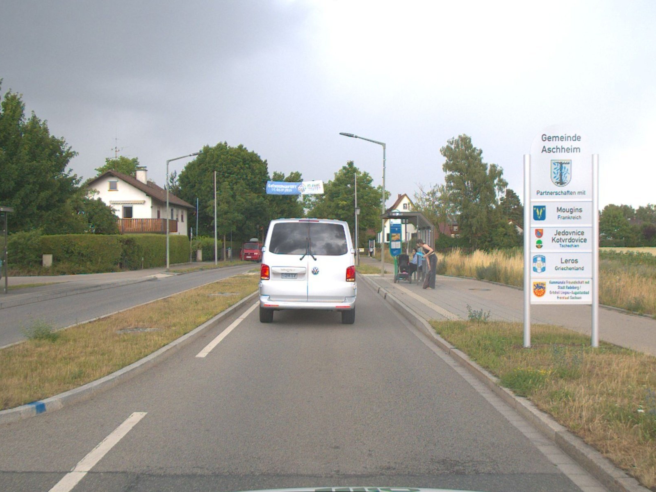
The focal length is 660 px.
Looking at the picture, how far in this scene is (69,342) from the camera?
9.84 meters

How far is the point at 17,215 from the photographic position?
2217 centimetres

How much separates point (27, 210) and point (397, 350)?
673 inches

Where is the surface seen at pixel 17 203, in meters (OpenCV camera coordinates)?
(-10.10, -1.32, 21.57)

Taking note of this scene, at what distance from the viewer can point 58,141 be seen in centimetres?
2375

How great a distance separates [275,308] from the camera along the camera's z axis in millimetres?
11804

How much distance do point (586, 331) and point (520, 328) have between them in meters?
1.42

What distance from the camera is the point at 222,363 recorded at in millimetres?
8467

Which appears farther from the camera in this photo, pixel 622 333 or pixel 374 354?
pixel 622 333

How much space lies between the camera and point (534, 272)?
889cm

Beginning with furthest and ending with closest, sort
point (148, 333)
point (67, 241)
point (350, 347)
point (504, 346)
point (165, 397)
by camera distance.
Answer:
point (67, 241) → point (148, 333) → point (350, 347) → point (504, 346) → point (165, 397)

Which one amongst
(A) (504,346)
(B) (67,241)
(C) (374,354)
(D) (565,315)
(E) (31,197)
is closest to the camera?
(A) (504,346)

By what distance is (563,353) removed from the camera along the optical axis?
26.8 feet

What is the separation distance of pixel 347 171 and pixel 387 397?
1970 inches

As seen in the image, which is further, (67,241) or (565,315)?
(67,241)

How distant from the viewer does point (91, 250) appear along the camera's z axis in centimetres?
3703

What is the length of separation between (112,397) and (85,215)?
45.5 metres

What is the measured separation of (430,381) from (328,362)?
161cm

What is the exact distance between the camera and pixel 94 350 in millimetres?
9003

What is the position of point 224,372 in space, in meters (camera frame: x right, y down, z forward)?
(-1.23, 1.44, 7.91)

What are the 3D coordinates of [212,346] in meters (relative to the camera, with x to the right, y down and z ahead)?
(-1.70, 1.42, 9.79)

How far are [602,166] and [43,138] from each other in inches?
764

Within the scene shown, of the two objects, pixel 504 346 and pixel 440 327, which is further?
pixel 440 327
